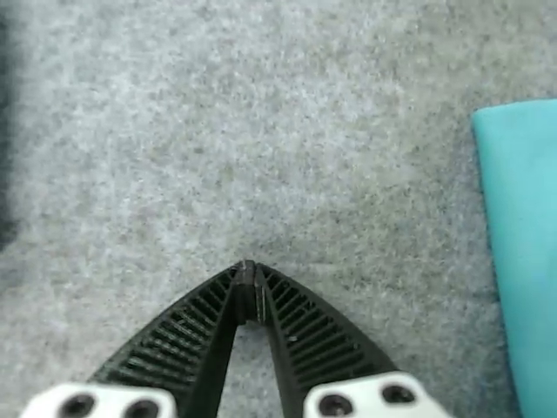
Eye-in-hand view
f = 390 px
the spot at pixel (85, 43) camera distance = 123mm.
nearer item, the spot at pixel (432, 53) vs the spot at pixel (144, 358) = The spot at pixel (144, 358).
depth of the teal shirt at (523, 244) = 109mm.
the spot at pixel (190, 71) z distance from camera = 123mm.
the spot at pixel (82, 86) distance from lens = 123mm.
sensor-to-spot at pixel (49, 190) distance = 123mm.
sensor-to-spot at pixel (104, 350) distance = 122mm.
